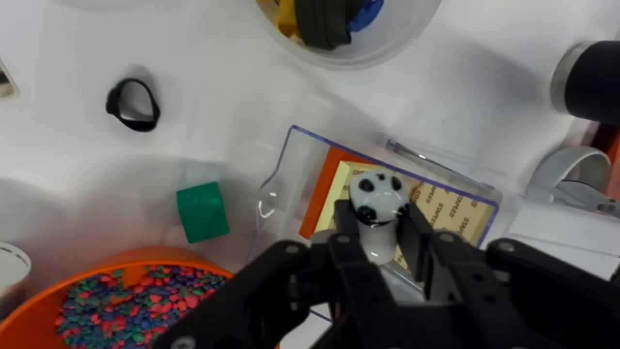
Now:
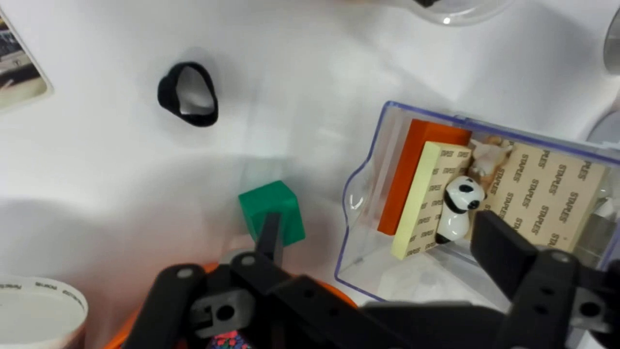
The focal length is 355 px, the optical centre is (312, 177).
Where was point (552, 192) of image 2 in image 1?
[451, 215]
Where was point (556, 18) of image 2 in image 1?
[495, 58]
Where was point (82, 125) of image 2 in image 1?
[42, 122]
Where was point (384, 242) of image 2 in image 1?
hidden
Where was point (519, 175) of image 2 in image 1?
[430, 198]
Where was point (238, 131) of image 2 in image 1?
[178, 137]
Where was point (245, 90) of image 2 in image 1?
[185, 104]
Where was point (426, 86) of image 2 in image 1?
[359, 111]
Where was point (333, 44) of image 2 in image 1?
[268, 70]
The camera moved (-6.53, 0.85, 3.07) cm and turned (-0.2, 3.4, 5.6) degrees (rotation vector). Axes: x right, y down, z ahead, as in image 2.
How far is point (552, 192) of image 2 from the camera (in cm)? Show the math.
In image 1: (451, 215)
Lens distortion: small
Corrected for the turn = (451, 215) rotated by (0.2, -3.4, -5.6) degrees = (430, 201)
Shift in x = 430 - 552 = -122 px
Pixels from centre = 430 - 312 = 118 px
Depth = (focal length * move right - pixels from centre * move ahead) / shift = (355 * (-6.53) - 118 * 3.07) / (-122) = (-2318.15 - 362.26) / (-122) = -2680.41 / (-122) = 22.0 cm
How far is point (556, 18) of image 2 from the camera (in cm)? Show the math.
In image 1: (495, 58)
Lens distortion: small
Corrected for the turn = (495, 58) rotated by (0.2, -3.4, -5.6) degrees = (457, 44)
Shift in x = 457 - 556 = -99 px
Pixels from centre = 457 - 312 = 145 px
Depth = (focal length * move right - pixels from centre * move ahead) / shift = (355 * (-6.53) - 145 * 3.07) / (-99) = (-2318.15 - 445.15) / (-99) = -2763.3 / (-99) = 27.9 cm
